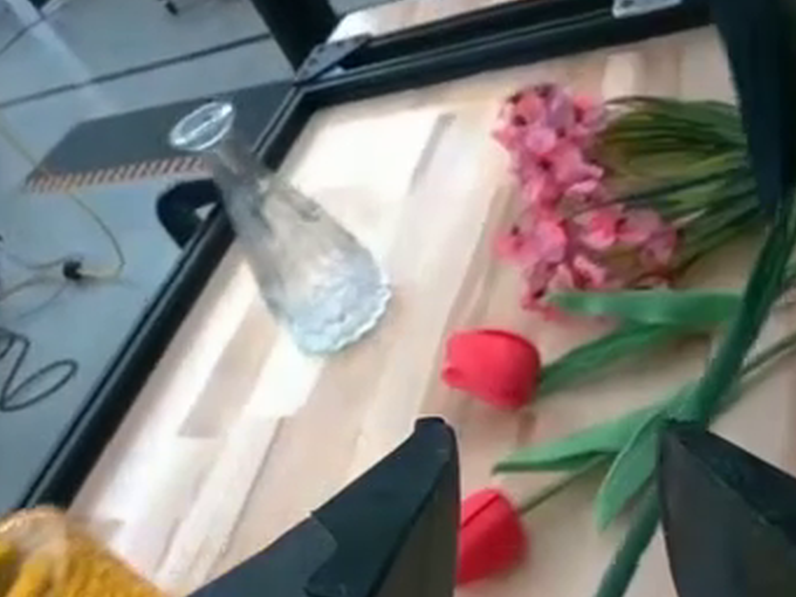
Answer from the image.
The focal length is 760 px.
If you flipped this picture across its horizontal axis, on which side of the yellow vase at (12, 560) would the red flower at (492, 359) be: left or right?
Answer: right
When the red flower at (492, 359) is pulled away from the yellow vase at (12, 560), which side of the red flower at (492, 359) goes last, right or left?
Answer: left
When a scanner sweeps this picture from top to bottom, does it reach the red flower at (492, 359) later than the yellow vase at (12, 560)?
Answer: no
